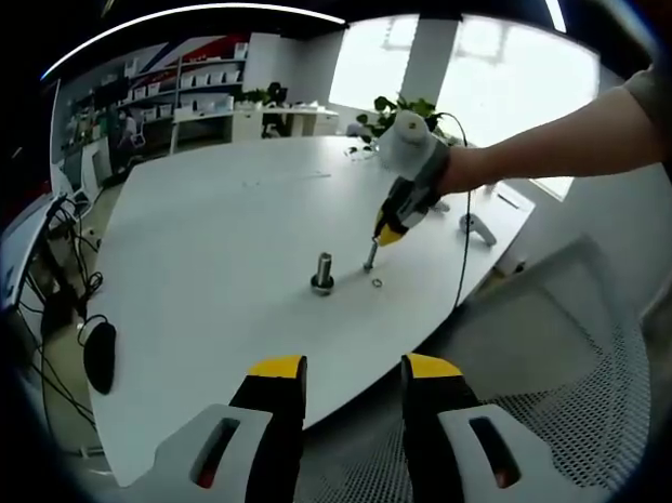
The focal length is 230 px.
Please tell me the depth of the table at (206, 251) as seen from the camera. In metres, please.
0.387 metres
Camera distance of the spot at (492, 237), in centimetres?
55.6 centimetres
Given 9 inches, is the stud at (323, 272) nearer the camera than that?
no
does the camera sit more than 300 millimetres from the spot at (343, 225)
yes
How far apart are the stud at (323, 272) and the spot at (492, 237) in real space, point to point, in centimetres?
52.9 centimetres
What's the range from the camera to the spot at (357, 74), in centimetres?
319.8 centimetres
